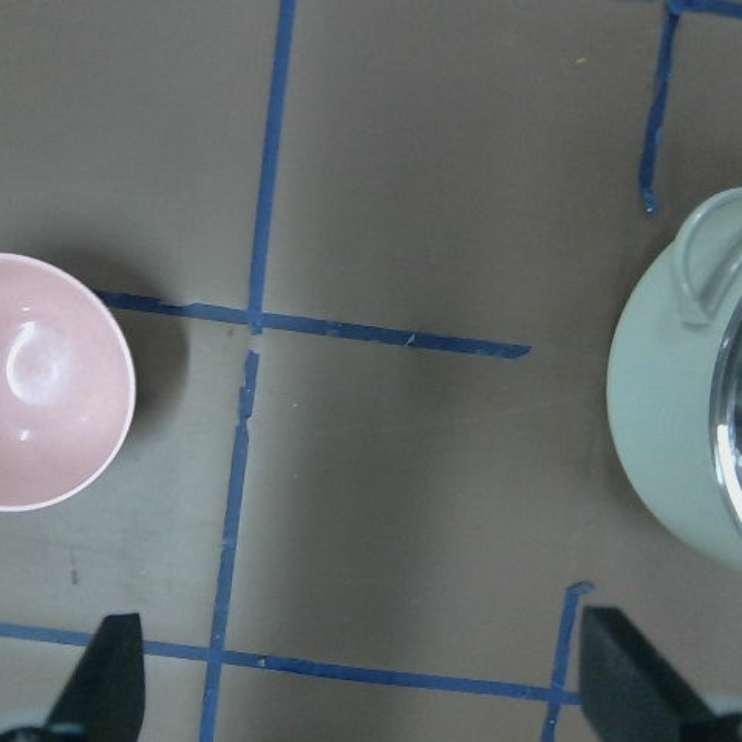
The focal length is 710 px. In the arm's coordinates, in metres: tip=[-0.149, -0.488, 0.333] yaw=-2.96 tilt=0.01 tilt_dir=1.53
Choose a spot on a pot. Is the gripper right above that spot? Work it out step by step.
Pot: pixel (668, 419)
Where the gripper would land: (320, 399)
Offset right in the image ≈ 0.204 m
Offset up in the image ≈ -0.002 m
Image right, in the arm's axes = (cos(yaw), sin(yaw)) = (cos(-2.96), sin(-2.96)) = (-0.984, -0.181)
Image up, in the arm's axes = (-sin(yaw), cos(yaw)) = (0.181, -0.984)
Move = offset right * image right + offset up * image up = 0.204 * (-0.984, -0.181) + (-0.002) * (0.181, -0.984) = (-0.201, -0.035) m
Target = tip + move = (-0.149, -0.488) + (-0.201, -0.035) = (-0.350, -0.523) m
Distance to move = sqrt((-0.201)^2 + (-0.035)^2) = 0.204 m
Lined up (within 0.02 m)? 0.204 >= 0.02, so no
